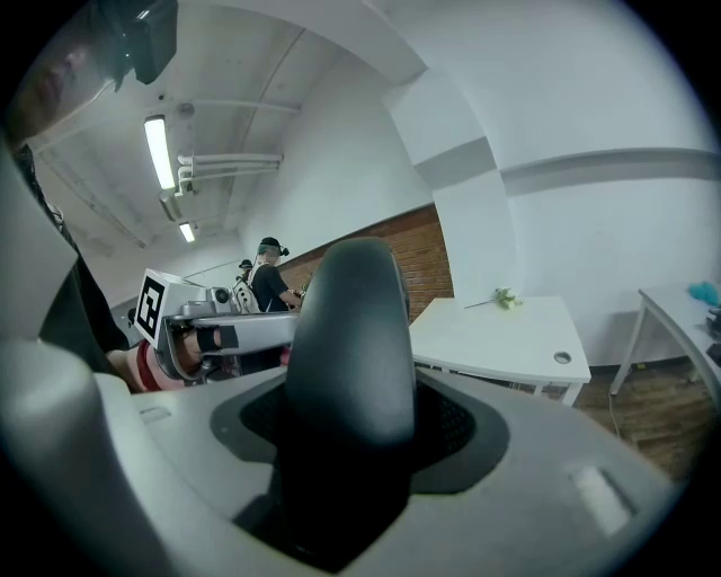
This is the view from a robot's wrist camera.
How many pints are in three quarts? Six pints.
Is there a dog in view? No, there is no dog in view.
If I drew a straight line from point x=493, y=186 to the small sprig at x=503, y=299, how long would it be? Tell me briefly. 607 millimetres or so.
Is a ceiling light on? Yes, the ceiling lights are on.
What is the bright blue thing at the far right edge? It looks like a crumpled, soft blue item lying on a white table.
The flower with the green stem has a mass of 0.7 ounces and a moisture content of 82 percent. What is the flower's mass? The flower's mass is 0.7 ounces.
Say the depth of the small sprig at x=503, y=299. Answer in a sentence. It's roughly 752 millimetres from the lens.
